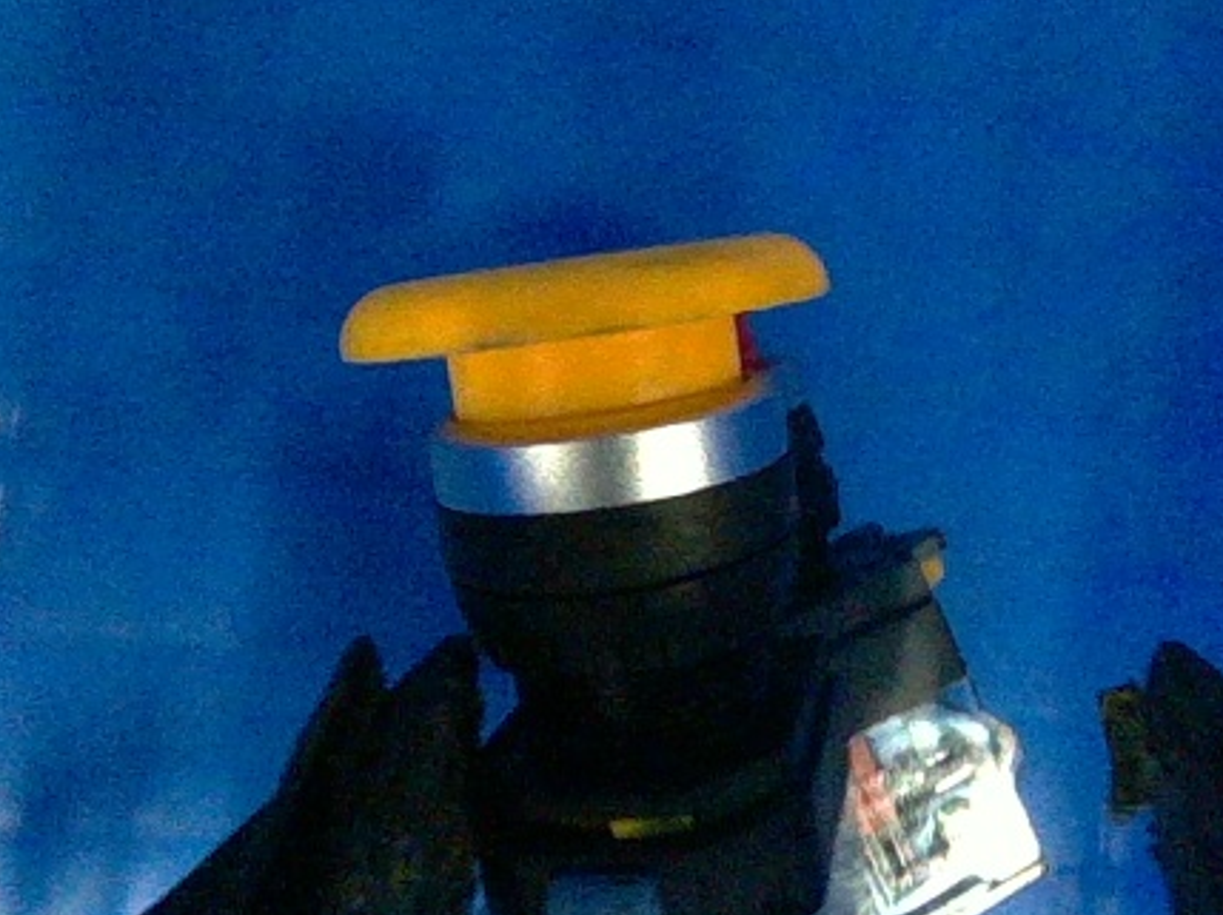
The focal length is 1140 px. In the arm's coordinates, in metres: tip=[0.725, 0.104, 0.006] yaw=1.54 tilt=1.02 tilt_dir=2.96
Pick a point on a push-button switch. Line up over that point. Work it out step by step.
Push-button switch: at (620, 548)
Going straight down, the gripper lands at: (805, 675)
Offset right in the picture ≈ -0.019 m
Offset up in the picture ≈ 0.006 m
Picture right, in the arm's axes = (cos(yaw), sin(yaw)) = (cos(1.54), sin(1.54)) = (0.031, 1.000)
Picture up, in the arm's axes = (-sin(yaw), cos(yaw)) = (-1.000, 0.031)
Move = offset right · picture right + offset up · picture up = -0.019 · (0.031, 1.000) + 0.006 · (-1.000, 0.031) = (-0.007, -0.019) m
New position = tip + move = (0.725, 0.104) + (-0.007, -0.019) = (0.718, 0.085) m
Length of the move = √((-0.007)² + (-0.019)²) = 0.02025 m
Already lined up (within 0.02 m)? 0.02025 ≥ 0.02, so no
